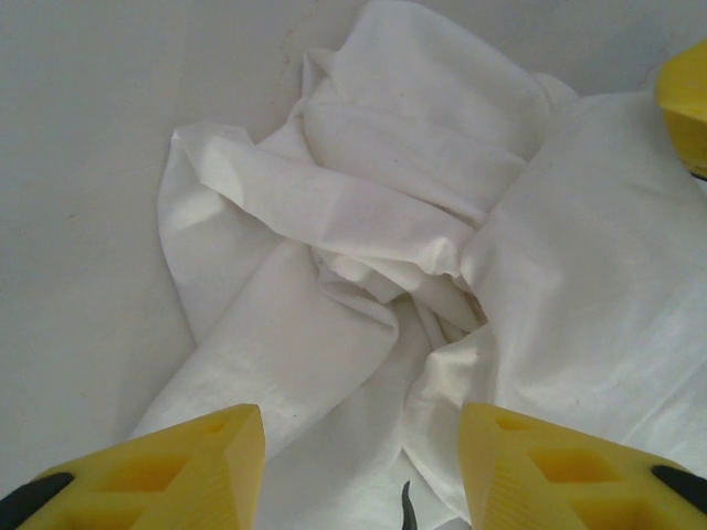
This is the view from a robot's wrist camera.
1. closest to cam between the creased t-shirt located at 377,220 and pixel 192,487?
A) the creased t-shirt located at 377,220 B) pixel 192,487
B
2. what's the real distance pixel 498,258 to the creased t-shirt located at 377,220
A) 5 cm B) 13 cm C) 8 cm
A
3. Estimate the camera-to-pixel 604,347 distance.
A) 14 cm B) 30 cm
A
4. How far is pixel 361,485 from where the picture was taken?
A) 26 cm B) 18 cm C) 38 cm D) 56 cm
B
